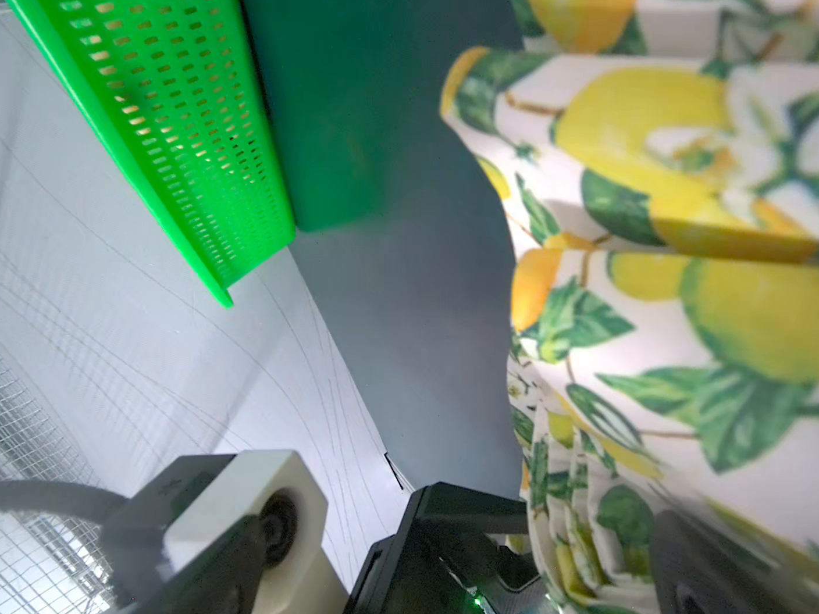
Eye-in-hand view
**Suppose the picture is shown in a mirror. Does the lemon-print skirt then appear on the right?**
no

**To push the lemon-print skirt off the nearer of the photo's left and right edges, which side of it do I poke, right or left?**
left

